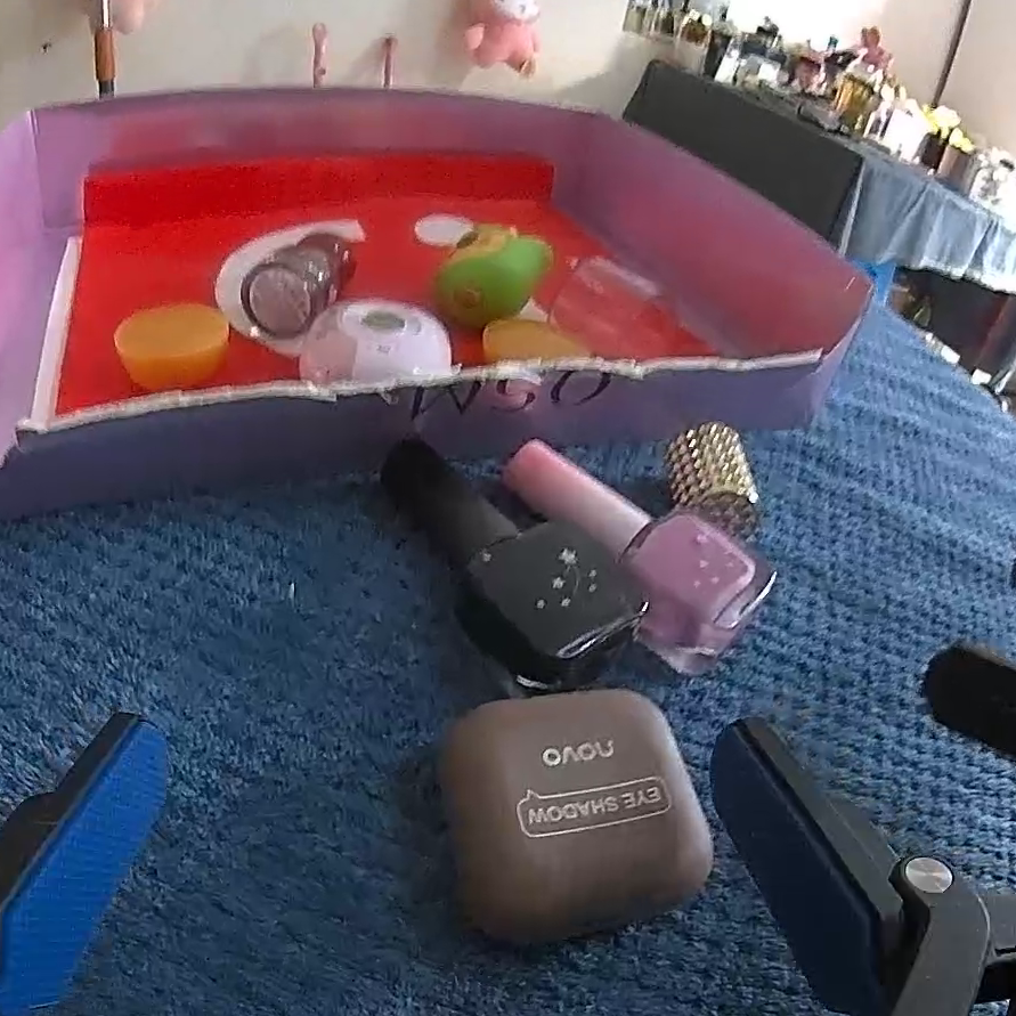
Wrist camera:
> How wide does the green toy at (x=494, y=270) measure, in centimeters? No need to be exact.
3 cm
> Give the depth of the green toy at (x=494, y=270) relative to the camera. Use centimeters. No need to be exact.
Somewhere near 25 cm.
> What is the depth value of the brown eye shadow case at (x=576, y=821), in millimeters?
About 116 mm.
